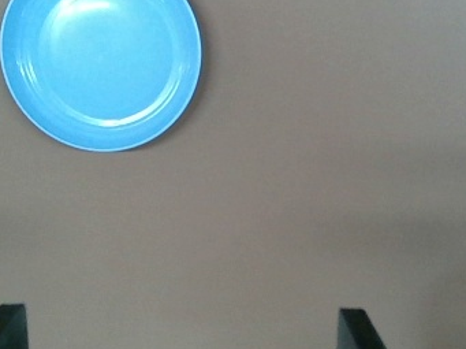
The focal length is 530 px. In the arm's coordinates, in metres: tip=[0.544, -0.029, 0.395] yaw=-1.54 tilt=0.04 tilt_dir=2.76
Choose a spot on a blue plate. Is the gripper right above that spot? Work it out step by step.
Blue plate: pixel (99, 33)
Where the gripper would land: (215, 125)
Offset right in the picture ≈ -0.117 m
Offset up in the picture ≈ 0.097 m
Picture right, in the arm's axes = (cos(yaw), sin(yaw)) = (cos(-1.54), sin(-1.54)) = (0.031, -1.000)
Picture up, in the arm's axes = (-sin(yaw), cos(yaw)) = (1.000, 0.031)
Move = offset right × picture right + offset up × picture up = -0.117 × (0.031, -1.000) + 0.097 × (1.000, 0.031) = (0.093, 0.120) m
Goal = tip + move = (0.544, -0.029) + (0.093, 0.120) = (0.637, 0.091) m
Length of the move = √(0.093² + 0.120²) = 0.152 m
Lined up (within 0.02 m)? 0.152 ≥ 0.02, so no
